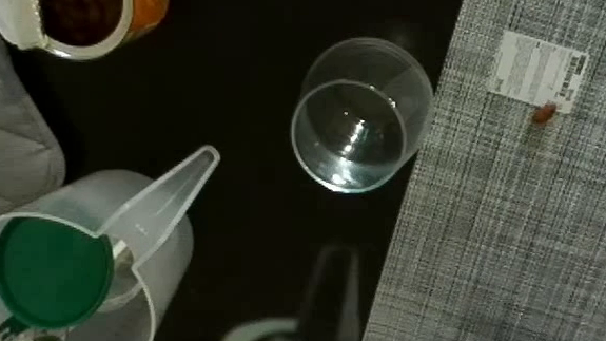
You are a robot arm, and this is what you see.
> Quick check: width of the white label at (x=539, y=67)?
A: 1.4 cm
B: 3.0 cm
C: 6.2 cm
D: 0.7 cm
C: 6.2 cm
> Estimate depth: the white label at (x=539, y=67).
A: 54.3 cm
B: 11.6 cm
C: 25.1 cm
A: 54.3 cm
